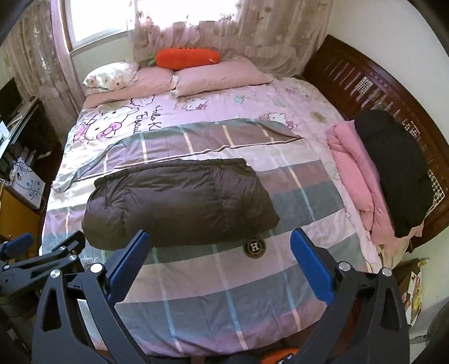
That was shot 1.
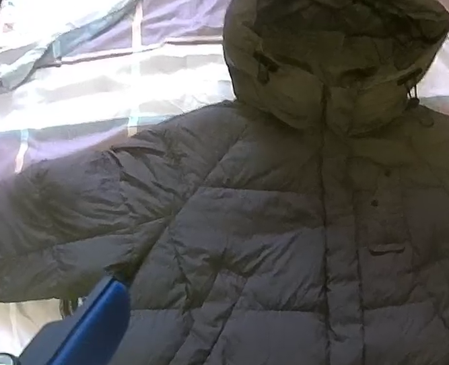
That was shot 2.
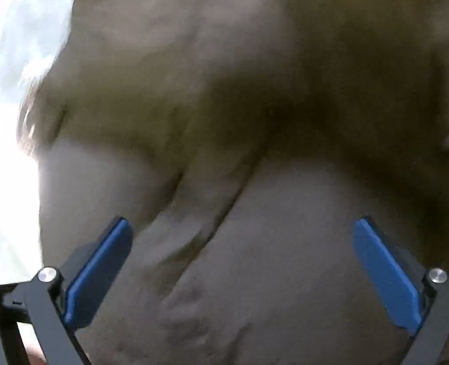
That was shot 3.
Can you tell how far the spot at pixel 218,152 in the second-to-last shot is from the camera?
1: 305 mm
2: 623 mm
2
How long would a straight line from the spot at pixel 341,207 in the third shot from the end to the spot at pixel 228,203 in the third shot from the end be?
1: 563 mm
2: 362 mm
1
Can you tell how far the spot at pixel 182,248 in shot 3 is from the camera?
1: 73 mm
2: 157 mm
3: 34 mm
2
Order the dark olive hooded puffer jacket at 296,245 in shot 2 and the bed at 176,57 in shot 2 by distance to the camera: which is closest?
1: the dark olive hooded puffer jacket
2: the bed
1
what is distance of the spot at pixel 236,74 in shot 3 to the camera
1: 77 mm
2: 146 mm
2
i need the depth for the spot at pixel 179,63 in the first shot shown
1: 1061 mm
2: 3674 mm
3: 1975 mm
1
